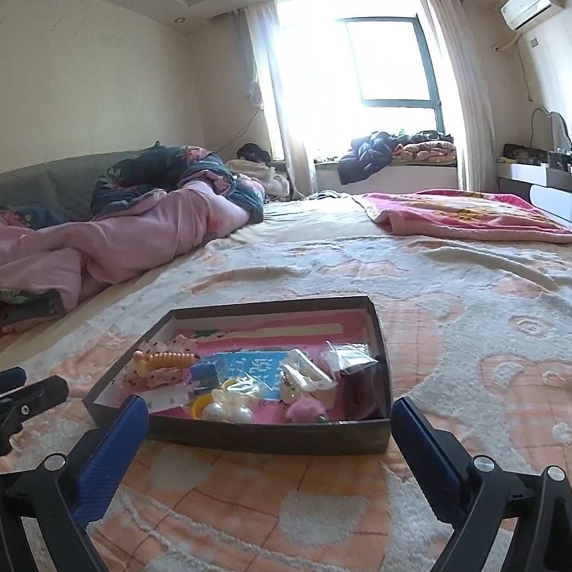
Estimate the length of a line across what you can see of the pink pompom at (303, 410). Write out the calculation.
Physical size ≈ 3.2 cm
Edges: (285, 413), (324, 407)
Size in pixels = √((324 − 285)² + (413 − 407)²) = 39 px
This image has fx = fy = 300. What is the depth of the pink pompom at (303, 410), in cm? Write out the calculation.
Distance = focal length × physical size ÷ size in pixels = 300 × 3.2 ÷ 39 = 24.6 cm
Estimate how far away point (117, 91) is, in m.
1.572
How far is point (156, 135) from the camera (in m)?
2.061
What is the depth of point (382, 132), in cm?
240.8
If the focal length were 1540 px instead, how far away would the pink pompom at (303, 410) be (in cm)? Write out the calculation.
Distance = focal length × physical size ÷ size in pixels = 1540 × 3.2 ÷ 39 = 126.4 cm
